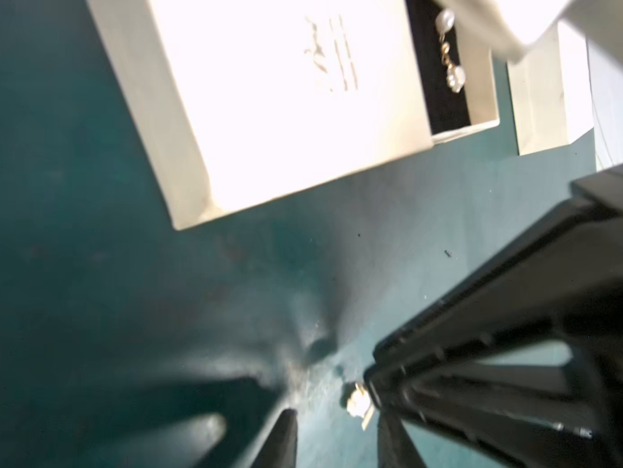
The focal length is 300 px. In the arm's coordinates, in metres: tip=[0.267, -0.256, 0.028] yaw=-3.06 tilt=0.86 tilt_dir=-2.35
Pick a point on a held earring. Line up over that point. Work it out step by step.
Held earring: pixel (358, 403)
Going straight down, the gripper lands at: (308, 412)
Gap right in the picture ≈ 0.022 m
Gap up in the picture ≈ -0.003 m
Picture right, in the arm's axes = (cos(yaw), sin(yaw)) = (cos(-3.06), sin(-3.06)) = (-0.997, -0.082)
Picture up, in the arm's axes = (-sin(yaw), cos(yaw)) = (0.082, -0.997)
Move = gap right · picture right + gap up · picture up = 0.022 · (-0.997, -0.082) + (-0.003) · (0.082, -0.997) = (-0.022, 0.001) m
Target = tip + move = (0.267, -0.256) + (-0.022, 0.001) = (0.245, -0.255) m
Distance to move = √((-0.022)² + 0.001²) = 0.022 m
Lined up to begin with (within 0.02 m)? 0.022 ≥ 0.02, so no
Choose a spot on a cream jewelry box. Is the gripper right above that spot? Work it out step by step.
Cream jewelry box: pixel (285, 92)
Going straight down, the gripper lands at: (308, 412)
Gap right in the picture ≈ -0.032 m
Gap up in the picture ≈ 0.082 m
Picture right, in the arm's axes = (cos(yaw), sin(yaw)) = (cos(-3.06), sin(-3.06)) = (-0.997, -0.082)
Picture up, in the arm's axes = (-sin(yaw), cos(yaw)) = (0.082, -0.997)
Move = gap right · picture right + gap up · picture up = -0.032 · (-0.997, -0.082) + 0.082 · (0.082, -0.997) = (0.039, -0.079) m
Target = tip + move = (0.267, -0.256) + (0.039, -0.079) = (0.306, -0.335) m
Distance to move = √(0.039² + (-0.079)²) = 0.088 m
Lined up (within 0.02 m)? 0.088 ≥ 0.02, so no
